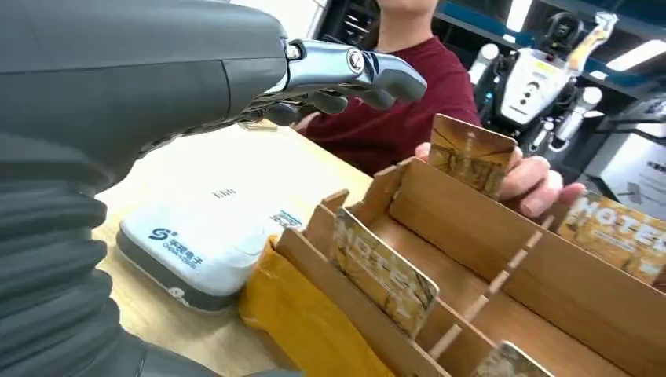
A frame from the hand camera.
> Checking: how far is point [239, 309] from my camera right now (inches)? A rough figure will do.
Point [239, 309] lies at roughly 8 inches from the camera.
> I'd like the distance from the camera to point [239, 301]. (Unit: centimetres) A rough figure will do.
Point [239, 301] appears at a camera distance of 19 centimetres.
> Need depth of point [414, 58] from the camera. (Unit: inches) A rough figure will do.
Relative to the camera, point [414, 58] sits at a depth of 27 inches.
